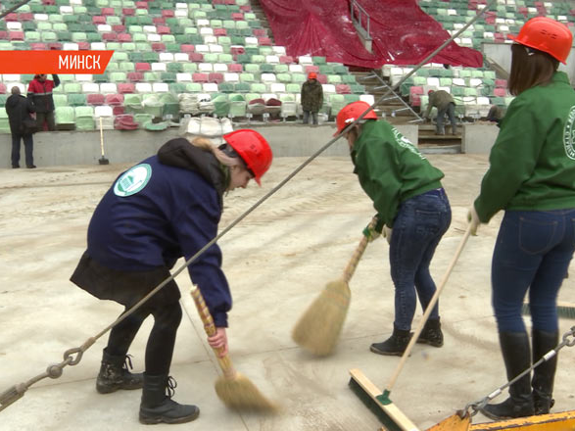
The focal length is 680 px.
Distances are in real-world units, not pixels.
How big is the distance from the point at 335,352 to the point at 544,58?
6.76 ft

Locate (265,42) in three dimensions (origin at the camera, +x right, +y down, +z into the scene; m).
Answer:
(-0.55, -4.42, 17.36)

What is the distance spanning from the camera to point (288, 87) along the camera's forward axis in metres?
15.4

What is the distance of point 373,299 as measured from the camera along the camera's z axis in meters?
4.93

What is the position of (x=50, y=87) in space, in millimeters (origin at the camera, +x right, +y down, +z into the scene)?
(-4346, -2345, 12537)

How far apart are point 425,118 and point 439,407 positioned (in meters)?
13.1

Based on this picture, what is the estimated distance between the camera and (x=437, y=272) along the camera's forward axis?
5566mm

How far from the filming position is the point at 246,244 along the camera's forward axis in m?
6.59

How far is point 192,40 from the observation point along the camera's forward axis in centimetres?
1691

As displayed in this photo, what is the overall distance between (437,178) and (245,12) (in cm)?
1626

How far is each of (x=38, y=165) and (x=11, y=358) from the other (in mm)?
9412

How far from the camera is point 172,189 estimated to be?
9.31ft

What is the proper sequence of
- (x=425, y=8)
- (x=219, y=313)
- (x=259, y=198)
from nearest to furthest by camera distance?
1. (x=219, y=313)
2. (x=259, y=198)
3. (x=425, y=8)

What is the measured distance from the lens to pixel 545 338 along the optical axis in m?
2.97

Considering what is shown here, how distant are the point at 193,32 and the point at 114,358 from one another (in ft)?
48.9

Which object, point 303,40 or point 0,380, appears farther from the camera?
point 303,40

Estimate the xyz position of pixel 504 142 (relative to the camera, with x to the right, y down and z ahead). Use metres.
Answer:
(0.85, -0.29, 2.64)

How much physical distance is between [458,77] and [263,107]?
562 centimetres

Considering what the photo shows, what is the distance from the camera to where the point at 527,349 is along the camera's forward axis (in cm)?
292

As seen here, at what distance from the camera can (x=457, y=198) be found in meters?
9.00

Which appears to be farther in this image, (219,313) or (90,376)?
(90,376)

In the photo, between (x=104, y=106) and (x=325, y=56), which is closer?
(x=104, y=106)

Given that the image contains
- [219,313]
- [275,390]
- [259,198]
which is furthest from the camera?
[259,198]
